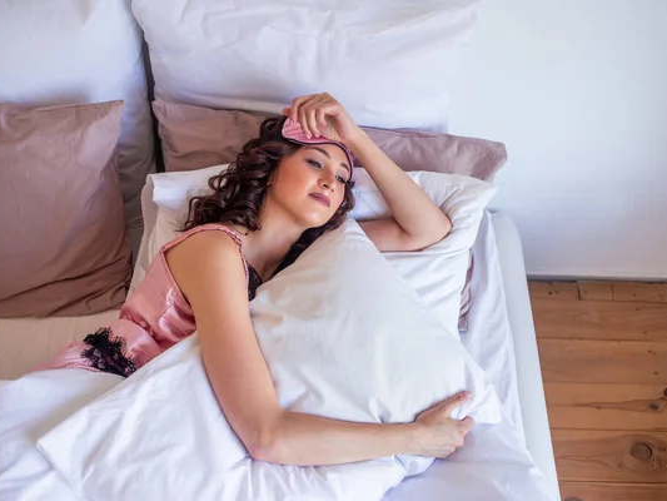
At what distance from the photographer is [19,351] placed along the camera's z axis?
141 centimetres

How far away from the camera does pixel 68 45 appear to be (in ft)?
4.71

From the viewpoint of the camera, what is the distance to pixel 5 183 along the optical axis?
140cm

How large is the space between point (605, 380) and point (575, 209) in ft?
1.41

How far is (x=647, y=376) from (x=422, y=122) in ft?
2.95

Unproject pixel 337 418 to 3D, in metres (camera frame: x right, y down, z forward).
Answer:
(0.01, 0.25, 1.07)

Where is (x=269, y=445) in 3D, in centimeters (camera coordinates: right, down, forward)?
(-9, 28, 104)

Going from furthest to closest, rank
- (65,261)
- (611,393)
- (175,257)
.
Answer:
(611,393), (65,261), (175,257)

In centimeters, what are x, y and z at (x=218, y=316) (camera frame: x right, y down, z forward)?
(-18, 10, 112)

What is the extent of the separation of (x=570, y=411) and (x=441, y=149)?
29.7 inches

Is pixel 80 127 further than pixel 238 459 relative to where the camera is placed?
Yes

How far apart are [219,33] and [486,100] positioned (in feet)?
1.94

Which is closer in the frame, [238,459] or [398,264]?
[238,459]

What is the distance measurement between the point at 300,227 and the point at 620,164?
84 centimetres

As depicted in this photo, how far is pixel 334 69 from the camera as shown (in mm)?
1405

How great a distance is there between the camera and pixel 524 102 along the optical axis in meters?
1.59

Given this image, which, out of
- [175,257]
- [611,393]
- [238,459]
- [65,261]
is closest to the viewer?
[238,459]

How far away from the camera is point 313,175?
1.26 metres

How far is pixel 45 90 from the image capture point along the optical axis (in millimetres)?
1488

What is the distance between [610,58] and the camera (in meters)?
1.50

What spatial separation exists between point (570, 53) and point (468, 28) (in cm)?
26

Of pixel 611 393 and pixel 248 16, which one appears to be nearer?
pixel 248 16

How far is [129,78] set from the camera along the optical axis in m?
1.53
